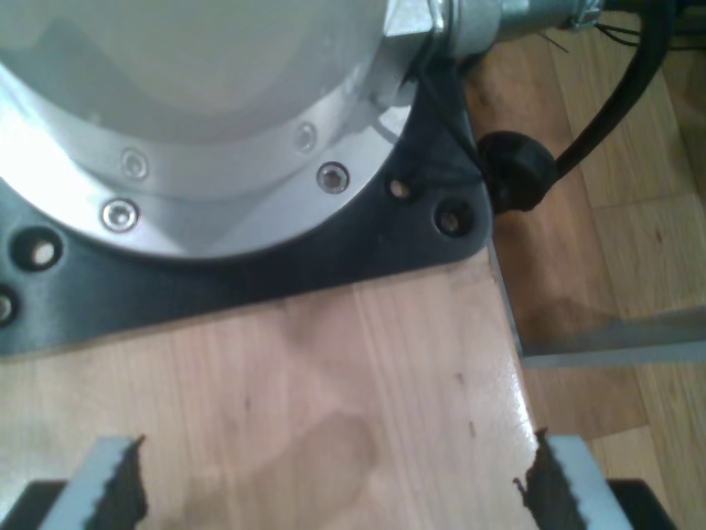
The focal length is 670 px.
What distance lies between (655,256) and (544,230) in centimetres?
20.3

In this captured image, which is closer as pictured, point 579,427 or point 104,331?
point 104,331

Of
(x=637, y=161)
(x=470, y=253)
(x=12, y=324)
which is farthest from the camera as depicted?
(x=637, y=161)

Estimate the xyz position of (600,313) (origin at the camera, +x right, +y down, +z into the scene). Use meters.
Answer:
(0.408, 0.071, 1.121)

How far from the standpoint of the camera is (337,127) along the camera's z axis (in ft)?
0.579

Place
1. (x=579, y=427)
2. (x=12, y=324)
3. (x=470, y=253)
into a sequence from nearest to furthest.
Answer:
(x=12, y=324), (x=470, y=253), (x=579, y=427)

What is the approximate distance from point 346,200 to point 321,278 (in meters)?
0.024

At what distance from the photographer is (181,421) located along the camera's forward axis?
0.180m

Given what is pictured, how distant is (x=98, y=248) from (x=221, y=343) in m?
0.041

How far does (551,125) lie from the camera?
1.187 metres

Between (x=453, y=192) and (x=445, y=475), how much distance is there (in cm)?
8.1

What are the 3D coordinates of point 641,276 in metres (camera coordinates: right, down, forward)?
(0.484, 0.011, 1.144)

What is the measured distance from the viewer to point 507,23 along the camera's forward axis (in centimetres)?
17.3

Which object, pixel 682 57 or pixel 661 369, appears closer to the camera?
pixel 661 369

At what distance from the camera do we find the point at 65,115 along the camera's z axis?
0.140 metres

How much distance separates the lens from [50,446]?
0.567 ft

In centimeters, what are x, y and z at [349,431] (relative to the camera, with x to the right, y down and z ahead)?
(-0.1, 4.5, 18.7)

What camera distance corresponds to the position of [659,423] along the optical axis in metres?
1.076

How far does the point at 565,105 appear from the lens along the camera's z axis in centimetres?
119.7

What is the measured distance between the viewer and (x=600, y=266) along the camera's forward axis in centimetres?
113.4

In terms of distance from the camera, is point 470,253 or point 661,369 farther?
point 661,369

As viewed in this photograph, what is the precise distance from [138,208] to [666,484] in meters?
1.103
